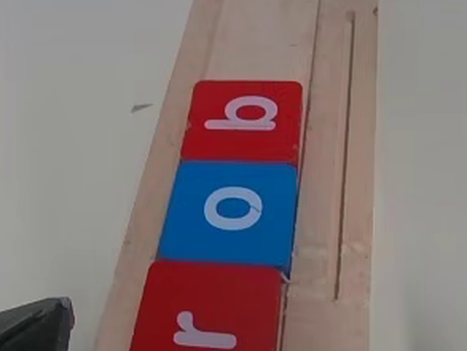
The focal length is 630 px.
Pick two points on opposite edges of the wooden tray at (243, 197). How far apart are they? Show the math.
Actual size ≈ 6.0 cm
Edges: (137, 194), (371, 201)
Apparent size = √((371 - 137)² + (201 - 194)²) = 234 px
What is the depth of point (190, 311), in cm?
13.2
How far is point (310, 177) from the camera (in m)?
0.160
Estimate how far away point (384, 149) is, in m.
0.173
